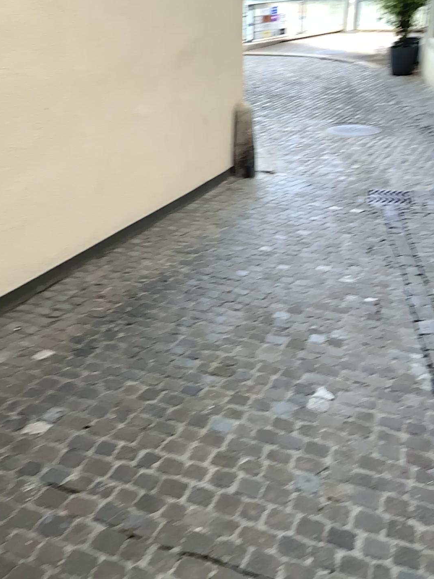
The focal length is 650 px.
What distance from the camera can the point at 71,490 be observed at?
2.19 meters

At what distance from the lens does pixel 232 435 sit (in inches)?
99.2

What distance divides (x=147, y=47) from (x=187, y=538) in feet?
12.0

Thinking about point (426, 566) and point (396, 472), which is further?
point (396, 472)

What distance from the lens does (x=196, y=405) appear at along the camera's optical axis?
271 centimetres

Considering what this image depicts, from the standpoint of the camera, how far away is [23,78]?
3391 mm

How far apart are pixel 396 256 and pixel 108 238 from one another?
2.04m

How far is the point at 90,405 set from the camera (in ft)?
8.79

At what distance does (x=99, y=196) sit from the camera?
4.31 m

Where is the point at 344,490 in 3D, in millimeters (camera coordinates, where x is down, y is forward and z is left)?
(703, 2240, -447)

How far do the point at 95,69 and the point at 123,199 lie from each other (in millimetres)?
929

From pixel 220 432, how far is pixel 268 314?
1164 millimetres

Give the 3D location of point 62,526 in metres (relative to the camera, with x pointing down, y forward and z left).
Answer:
(0.76, 2.03, 0.49)

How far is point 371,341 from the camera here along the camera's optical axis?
333cm

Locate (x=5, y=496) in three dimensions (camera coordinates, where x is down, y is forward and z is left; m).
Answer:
(0.70, 2.15, 0.72)

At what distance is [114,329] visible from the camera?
3337 mm

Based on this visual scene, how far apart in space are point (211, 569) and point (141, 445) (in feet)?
2.19

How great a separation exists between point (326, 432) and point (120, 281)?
71.8 inches

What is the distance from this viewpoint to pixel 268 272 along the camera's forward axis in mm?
4176
